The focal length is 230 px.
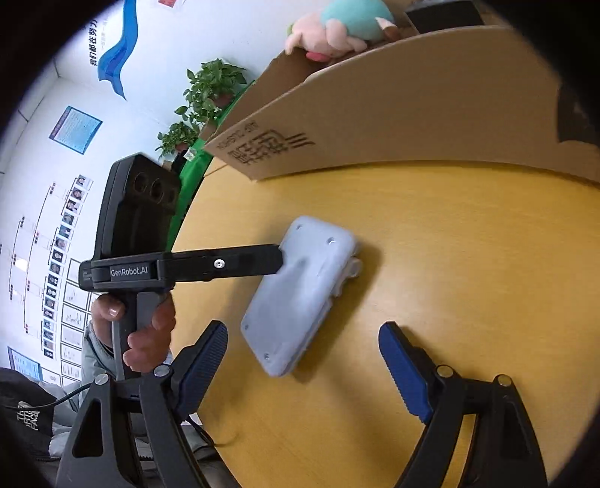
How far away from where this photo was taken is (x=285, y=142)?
18.1 centimetres

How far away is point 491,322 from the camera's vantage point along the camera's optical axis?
7.8 cm

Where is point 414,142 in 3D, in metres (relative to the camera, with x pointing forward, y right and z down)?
(0.116, 0.070, -0.072)

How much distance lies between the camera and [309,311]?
5.11 inches

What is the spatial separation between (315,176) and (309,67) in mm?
274

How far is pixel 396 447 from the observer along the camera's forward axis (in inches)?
3.27

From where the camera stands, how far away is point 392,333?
97 millimetres

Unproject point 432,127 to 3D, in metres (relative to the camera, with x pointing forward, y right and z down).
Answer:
(0.096, 0.072, -0.073)

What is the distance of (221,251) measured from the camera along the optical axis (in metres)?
0.13

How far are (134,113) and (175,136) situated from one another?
62.5cm

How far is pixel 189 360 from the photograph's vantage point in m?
0.08

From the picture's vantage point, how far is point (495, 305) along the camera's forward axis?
3.09 inches

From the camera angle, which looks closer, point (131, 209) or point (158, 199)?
point (131, 209)

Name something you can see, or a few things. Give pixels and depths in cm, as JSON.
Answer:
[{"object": "case", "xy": [300, 296], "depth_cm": 13.8}]

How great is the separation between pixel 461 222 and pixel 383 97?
0.08 metres

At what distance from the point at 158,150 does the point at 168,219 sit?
231.2cm

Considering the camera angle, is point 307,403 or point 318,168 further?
point 318,168

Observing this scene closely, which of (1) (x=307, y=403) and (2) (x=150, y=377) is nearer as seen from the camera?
(2) (x=150, y=377)
